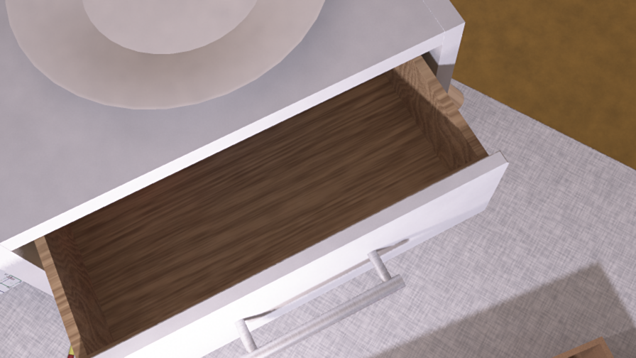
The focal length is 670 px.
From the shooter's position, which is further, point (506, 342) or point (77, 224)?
point (506, 342)

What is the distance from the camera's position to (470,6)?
209.3 centimetres

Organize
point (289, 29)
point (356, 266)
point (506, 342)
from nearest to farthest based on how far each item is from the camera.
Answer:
point (289, 29)
point (356, 266)
point (506, 342)

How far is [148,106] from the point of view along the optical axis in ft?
1.576

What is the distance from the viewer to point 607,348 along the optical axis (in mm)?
720

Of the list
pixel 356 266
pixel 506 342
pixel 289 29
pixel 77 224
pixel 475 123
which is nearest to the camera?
pixel 289 29

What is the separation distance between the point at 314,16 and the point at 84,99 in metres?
0.184

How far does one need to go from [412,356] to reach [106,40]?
50.7 centimetres

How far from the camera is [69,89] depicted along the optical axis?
0.490 metres

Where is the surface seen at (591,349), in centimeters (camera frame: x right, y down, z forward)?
(30.6, 19.1, 75.2)

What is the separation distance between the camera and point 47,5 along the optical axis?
1.729 ft

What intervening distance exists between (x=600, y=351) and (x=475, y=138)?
0.356 m

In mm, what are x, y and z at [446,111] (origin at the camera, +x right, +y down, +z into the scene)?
(102, -53, 530)

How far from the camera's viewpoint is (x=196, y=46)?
51.4 centimetres

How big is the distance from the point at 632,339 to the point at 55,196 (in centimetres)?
66.7

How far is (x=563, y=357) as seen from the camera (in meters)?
0.719

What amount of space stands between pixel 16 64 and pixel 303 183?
25.3 centimetres

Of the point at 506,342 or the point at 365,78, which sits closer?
the point at 365,78

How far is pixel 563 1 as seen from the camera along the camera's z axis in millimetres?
2081

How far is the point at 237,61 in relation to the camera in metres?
0.496

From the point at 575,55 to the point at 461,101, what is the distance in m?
1.253

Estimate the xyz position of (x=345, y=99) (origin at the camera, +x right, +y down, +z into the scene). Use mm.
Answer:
(26, -75, 631)
